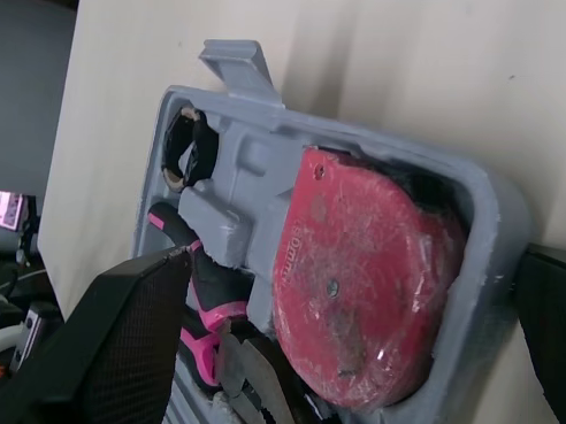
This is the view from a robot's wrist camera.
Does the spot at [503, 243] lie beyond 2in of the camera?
Yep
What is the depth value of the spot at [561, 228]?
8.9cm
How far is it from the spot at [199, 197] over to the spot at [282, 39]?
7.5cm
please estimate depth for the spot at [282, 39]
18.4cm
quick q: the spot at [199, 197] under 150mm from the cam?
Nope
